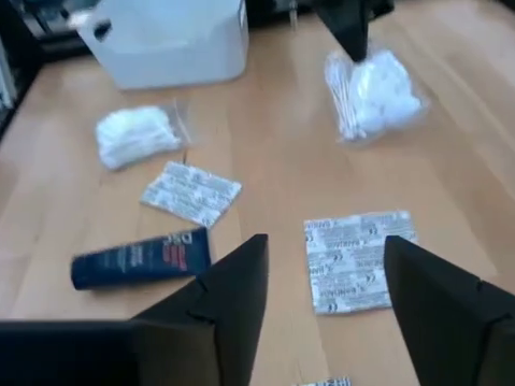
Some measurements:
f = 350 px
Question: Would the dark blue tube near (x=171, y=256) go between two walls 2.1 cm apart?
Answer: No

